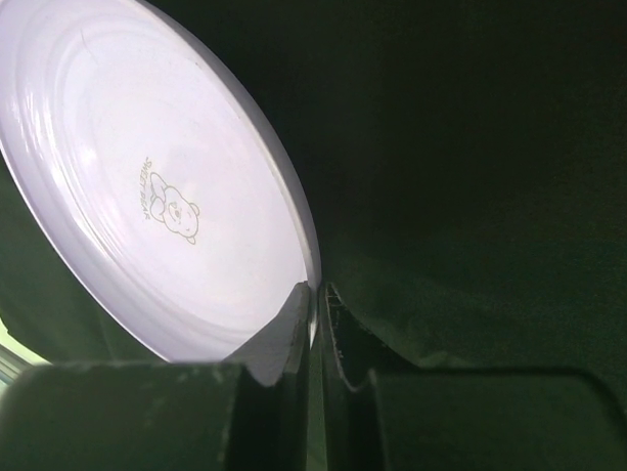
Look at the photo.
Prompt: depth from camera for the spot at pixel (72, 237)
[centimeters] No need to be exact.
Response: Maybe 24 cm.

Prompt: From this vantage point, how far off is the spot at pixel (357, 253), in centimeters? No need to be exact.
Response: It's about 16 cm away.

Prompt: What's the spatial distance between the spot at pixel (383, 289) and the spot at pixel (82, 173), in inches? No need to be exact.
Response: Approximately 7 in.

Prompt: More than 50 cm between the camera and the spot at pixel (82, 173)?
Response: no

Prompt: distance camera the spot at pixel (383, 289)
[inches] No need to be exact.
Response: The spot at pixel (383, 289) sits about 7 in away.

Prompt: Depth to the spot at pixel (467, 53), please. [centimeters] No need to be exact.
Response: The spot at pixel (467, 53) sits about 12 cm away.

